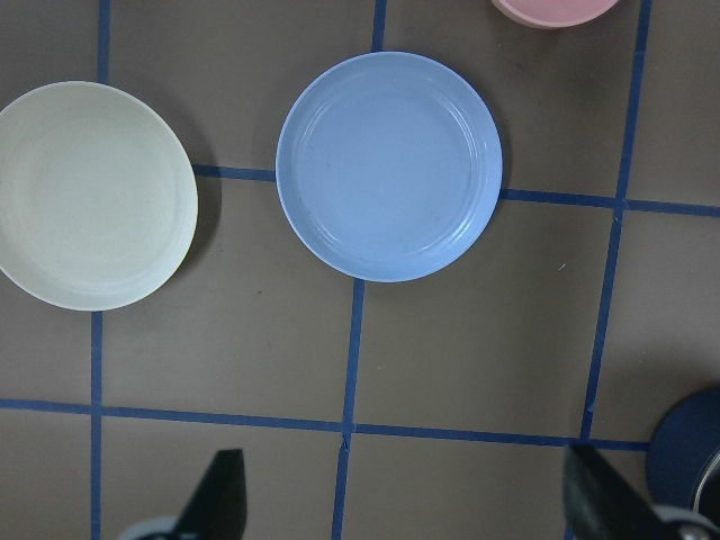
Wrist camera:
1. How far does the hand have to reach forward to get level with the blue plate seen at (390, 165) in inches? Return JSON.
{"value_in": 13.3}
